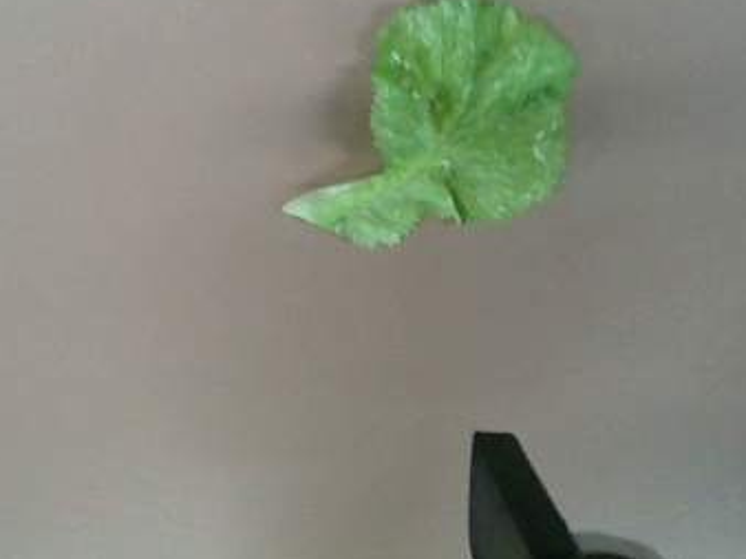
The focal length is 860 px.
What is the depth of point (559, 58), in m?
0.444
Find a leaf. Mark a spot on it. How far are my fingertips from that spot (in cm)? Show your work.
Where the fingertips would meet: at (218, 481), depth ≈ 16.4 cm
Leaf: at (473, 76), depth ≈ 45.3 cm
Forward = object depth - fingertip depth = 45.3 - 16.4 = 28.9 cm
Right of the fingertips ≈ 11.7 cm
Down from the fingertips ≈ -10.5 cm
Distance = √(forward² + right² + down²) = √(28.9² + 11.7² + (-10.5)²) = 32.9 cm
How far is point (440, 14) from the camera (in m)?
0.440
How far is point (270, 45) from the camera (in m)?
0.457
